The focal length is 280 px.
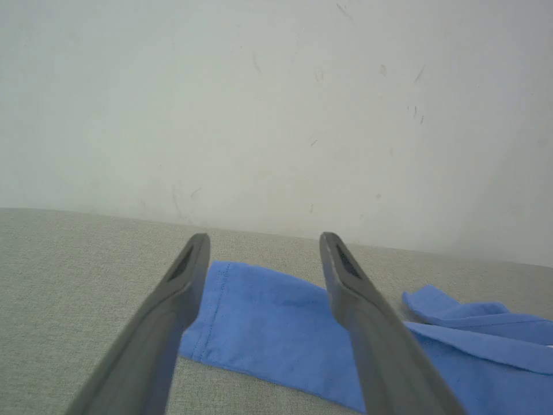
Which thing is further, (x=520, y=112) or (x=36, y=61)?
(x=520, y=112)

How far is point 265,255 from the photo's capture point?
1.229 feet

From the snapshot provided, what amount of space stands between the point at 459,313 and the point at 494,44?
17.68 inches

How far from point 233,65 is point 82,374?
42.8cm

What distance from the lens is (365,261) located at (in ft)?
1.350

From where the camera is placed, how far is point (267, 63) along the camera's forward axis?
1.469 feet

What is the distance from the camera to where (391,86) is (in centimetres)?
47.7

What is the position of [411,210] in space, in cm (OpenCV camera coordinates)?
(28.1, 0.8, 59.8)

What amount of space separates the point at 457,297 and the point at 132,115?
553 millimetres

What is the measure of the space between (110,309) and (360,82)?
18.48 inches

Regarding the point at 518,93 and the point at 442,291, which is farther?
the point at 518,93

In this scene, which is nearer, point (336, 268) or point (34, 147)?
point (336, 268)

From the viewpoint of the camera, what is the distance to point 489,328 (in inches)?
10.66

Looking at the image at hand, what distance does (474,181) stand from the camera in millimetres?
577

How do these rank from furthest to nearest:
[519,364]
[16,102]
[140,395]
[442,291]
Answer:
[16,102]
[442,291]
[519,364]
[140,395]

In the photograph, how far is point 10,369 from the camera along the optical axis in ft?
0.620

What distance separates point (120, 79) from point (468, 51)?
0.570m

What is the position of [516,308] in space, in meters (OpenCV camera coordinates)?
(0.310, 0.131, 0.363)

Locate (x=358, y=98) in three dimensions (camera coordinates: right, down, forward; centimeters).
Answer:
(13.7, -18.5, 48.3)

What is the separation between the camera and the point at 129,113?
0.468 m

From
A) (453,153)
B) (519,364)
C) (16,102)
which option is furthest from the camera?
(453,153)

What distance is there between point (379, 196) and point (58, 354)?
0.538m

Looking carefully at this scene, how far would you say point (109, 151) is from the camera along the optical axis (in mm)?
494
